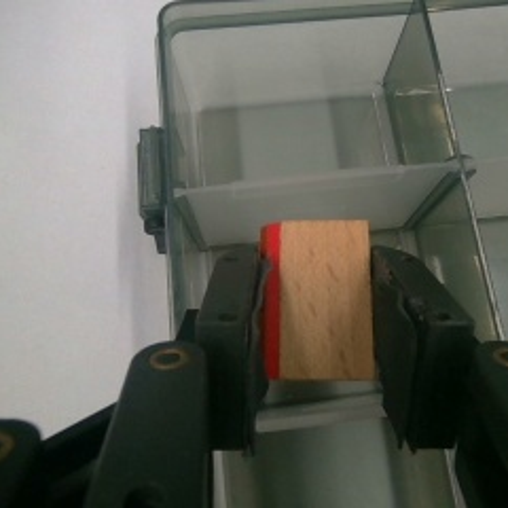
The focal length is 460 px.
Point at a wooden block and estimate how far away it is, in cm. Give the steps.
Location: (320, 303)
Endpoints: (318, 221), (318, 379)
Apparent span = 379 - 221 = 158 px
Physical span ≈ 3.0 cm
Distance = focal length · physical span / apparent span = 460 · 3.0 / 158 = 8.7 cm
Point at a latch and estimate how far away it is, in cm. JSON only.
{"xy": [151, 191], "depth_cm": 10.8}
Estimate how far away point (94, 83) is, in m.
0.152
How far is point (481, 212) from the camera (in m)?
0.135
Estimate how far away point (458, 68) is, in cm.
14.3
